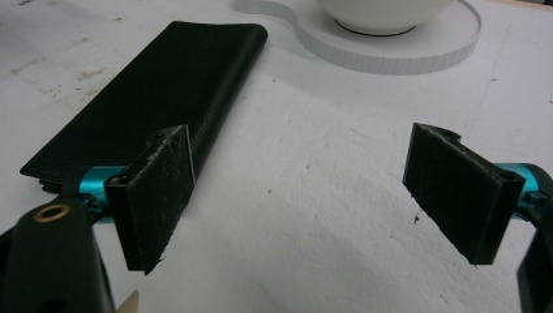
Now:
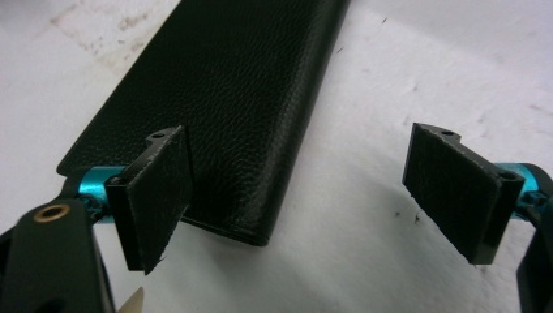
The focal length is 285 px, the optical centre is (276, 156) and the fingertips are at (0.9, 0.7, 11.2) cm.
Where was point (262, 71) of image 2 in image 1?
[186, 106]
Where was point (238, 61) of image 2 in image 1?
[170, 101]
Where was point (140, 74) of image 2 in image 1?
[95, 108]
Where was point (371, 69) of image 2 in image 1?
[262, 109]
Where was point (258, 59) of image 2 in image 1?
[184, 99]
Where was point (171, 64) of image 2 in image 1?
[120, 102]
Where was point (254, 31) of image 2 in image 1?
[183, 83]
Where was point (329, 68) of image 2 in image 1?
[235, 108]
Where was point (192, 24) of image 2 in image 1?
[138, 77]
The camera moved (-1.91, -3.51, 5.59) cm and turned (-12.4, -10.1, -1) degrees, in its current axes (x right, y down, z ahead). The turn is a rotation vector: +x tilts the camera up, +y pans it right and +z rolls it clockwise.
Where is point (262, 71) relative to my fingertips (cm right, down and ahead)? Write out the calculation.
In image 1: (186, 106)
Lens distortion: small
Without the rotation = (186, 106) rotated by (12.4, 10.1, 1) degrees = (237, 41)
Parallax in y = 41 - 71 = -30 px
Pixels from centre = 41 - 156 = -115 px
Depth = (focal length × move down - pixels from centre × move ahead) / parallax = (285 × (-3.51) - (-115) × 5.59) / (-30) = (-1000.35 - (-642.85)) / (-30) = -357.5 / (-30) = 11.9 cm
Right of the camera = (x - centre x) × depth / focal length = (262 - 276) × 11.9 / 285 = -0.6 cm
Down from the camera = (y - centre y) × depth / focal length = (71 - 156) × 11.9 / 285 = -3.5 cm
From the fingertips = (right, down, depth) - fingertips = (-0.6, -3.5, 11.9) - (0.9, 0.7, 11.2) = (-1.5, -4.2, 0.7) cm
If I closed now, would that point be between the fingertips? no
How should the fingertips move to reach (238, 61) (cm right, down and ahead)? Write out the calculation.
In image 1: (170, 101)
Lens distortion: small
Without the rotation = (170, 101) rotated by (12.4, 10.1, 1) degrees = (221, 36)
Parallax in y = 36 - 61 = -25 px
Pixels from centre = 36 - 156 = -120 px
Depth = (focal length × move down - pixels from centre × move ahead) / parallax = (285 × (-3.51) - (-120) × 5.59) / (-25) = (-1000.35 - (-670.8)) / (-25) = -329.55 / (-25) = 13.2 cm
Right of the camera = (x - centre x) × depth / focal length = (238 - 276) × 13.2 / 285 = -1.8 cm
Down from the camera = (y - centre y) × depth / focal length = (61 - 156) × 13.2 / 285 = -4.4 cm
From the fingertips = (right, down, depth) - fingertips = (-1.8, -4.4, 13.2) - (0.9, 0.7, 11.2) = (-2.7, -5.1, 2.0) cm
If I closed now, would that point be between the fingertips? no
